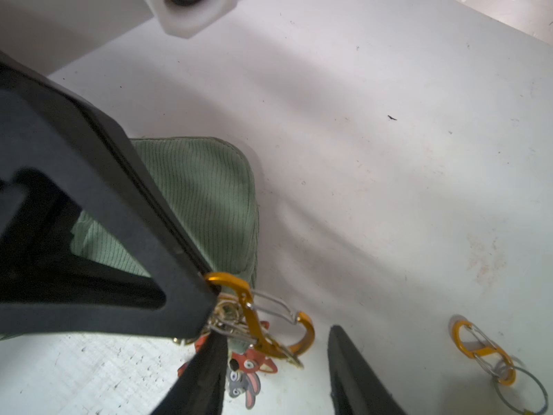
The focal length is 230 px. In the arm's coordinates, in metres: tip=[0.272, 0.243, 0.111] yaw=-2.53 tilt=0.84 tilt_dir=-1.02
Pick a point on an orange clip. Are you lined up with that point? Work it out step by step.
Orange clip: at (487, 350)
Where the gripper would land if lowered vertically: (269, 321)
Error right in the picture ~ 0.175 m
Error up in the picture ~ -0.021 m
Picture right, in the arm's axes = (cos(yaw), sin(yaw)) = (cos(-2.53), sin(-2.53)) = (-0.819, -0.574)
Picture up, in the arm's axes = (-sin(yaw), cos(yaw)) = (0.574, -0.819)
Move = error right * picture right + error up * picture up = 0.175 * (-0.819, -0.574) + (-0.021) * (0.574, -0.819) = (-0.155, -0.083) m
New position = tip + move = (0.272, 0.243) + (-0.155, -0.083) = (0.117, 0.160) m
Length of the move = sqrt((-0.155)**2 + (-0.083)**2) = 0.176 m
Lined up (within 0.02 m)? 0.176 >= 0.02, so no
